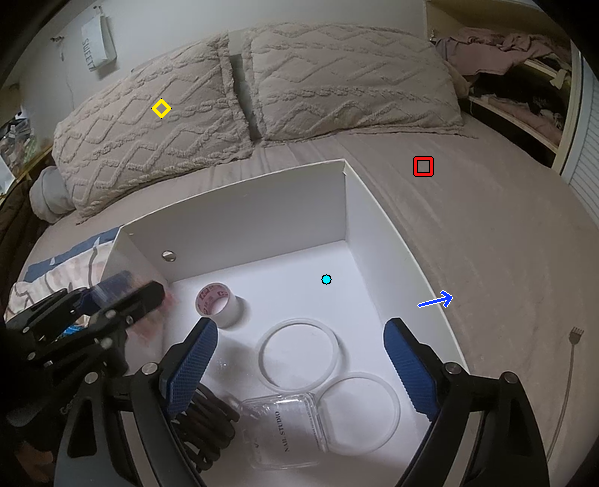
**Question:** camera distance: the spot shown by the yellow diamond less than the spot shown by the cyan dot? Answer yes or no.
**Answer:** no

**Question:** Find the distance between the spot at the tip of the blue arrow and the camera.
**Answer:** 9.1 inches

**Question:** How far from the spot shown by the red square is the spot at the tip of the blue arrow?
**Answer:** 12.7 inches

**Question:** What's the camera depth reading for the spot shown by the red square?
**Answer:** 16.6 inches

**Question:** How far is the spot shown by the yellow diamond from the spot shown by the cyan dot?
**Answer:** 23.4 inches

